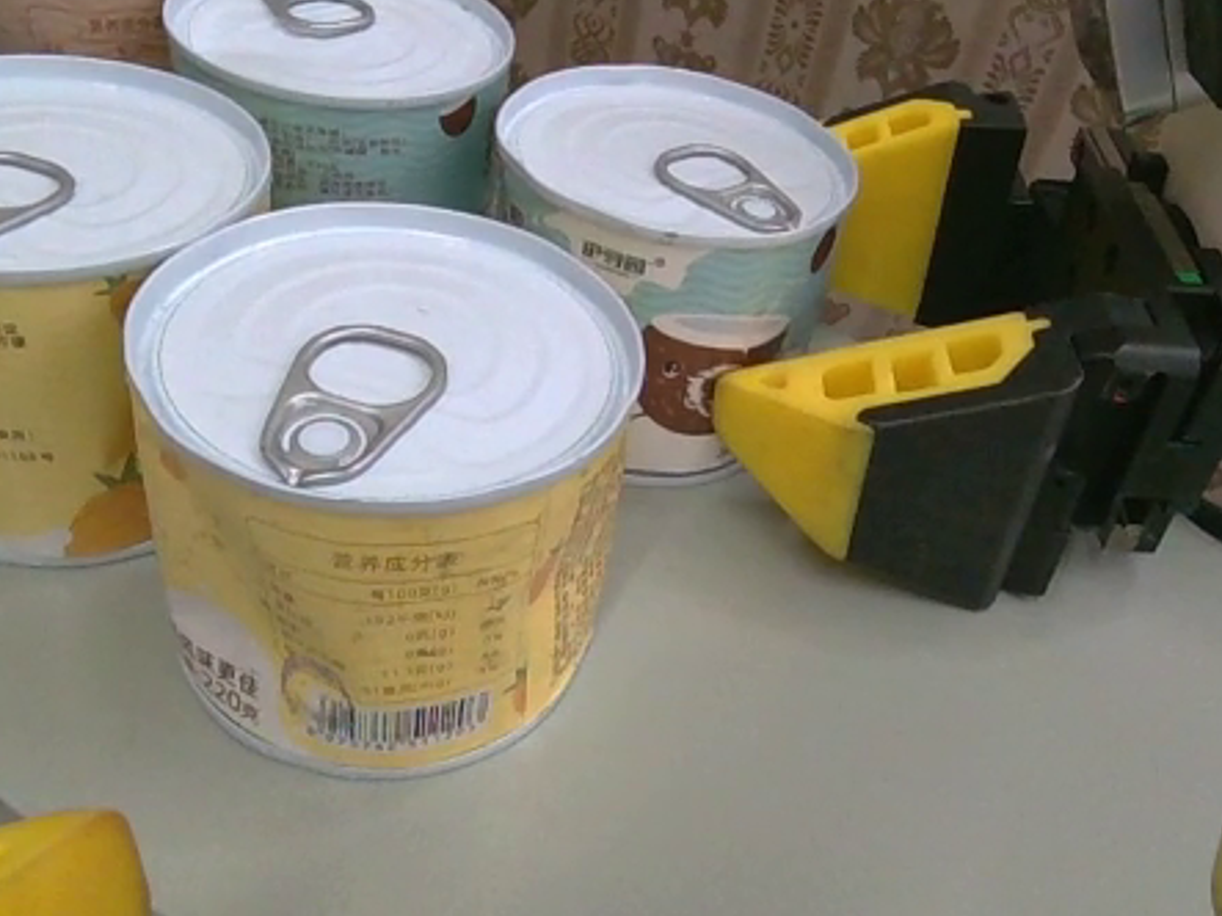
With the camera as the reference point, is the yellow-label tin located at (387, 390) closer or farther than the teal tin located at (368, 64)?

Closer

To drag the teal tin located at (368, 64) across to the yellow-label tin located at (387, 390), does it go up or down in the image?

Down

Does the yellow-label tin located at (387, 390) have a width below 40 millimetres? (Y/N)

N

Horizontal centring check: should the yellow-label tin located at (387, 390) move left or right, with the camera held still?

Right

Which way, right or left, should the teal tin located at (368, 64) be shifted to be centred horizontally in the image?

Right

